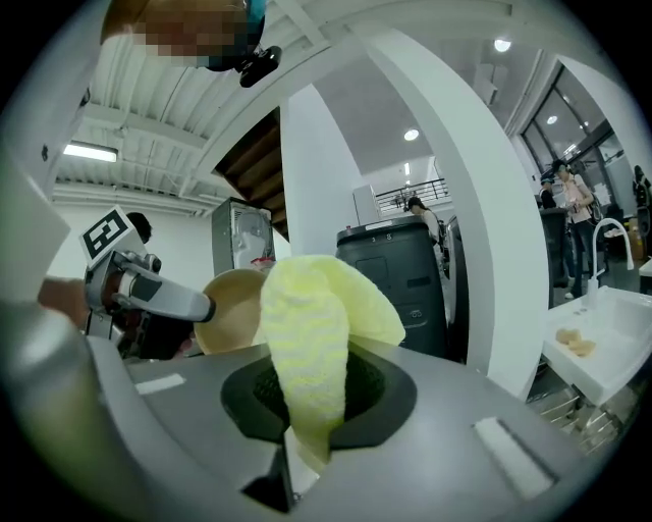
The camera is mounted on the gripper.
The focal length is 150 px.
| depth reading for the yellow cloth at (311, 336) (m) | 0.07 |
| Distance (pixel (432, 174), the yellow cloth at (311, 336)) (m) | 6.87 |
| true distance pixel (317, 185) to pixel (395, 192) (m) | 5.56 |
| proximity winner pixel (196, 195) vs pixel (317, 185) | pixel (317, 185) |
| pixel (395, 192) distance to camera (m) | 5.52 |
